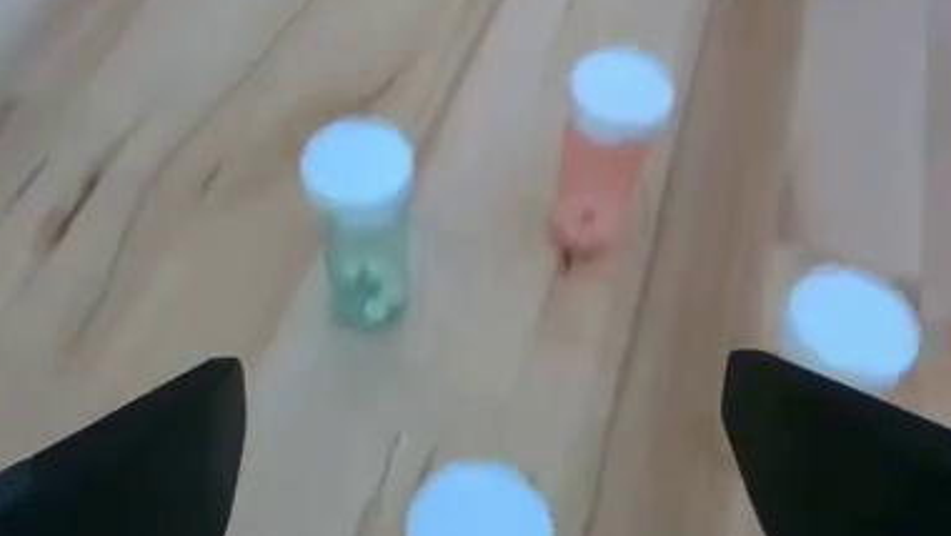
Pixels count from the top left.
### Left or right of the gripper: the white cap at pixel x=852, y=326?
Going by the photo, right.

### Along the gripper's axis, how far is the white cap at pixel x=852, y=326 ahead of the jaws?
Close to 5.4 cm.

